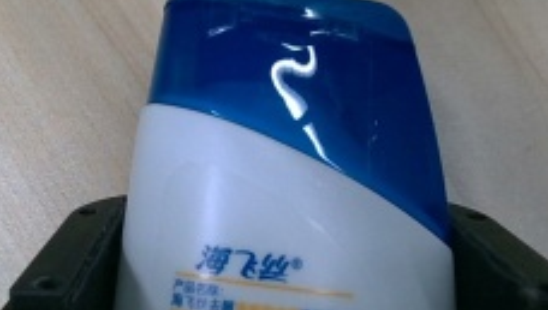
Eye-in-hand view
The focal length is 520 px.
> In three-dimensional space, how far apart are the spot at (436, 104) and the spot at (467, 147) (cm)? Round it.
1 centimetre
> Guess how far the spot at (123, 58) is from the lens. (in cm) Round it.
11 centimetres
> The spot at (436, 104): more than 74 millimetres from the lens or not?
yes
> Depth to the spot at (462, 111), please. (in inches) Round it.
5 inches
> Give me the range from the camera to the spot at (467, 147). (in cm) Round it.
12 centimetres
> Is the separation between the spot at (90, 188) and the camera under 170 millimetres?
yes
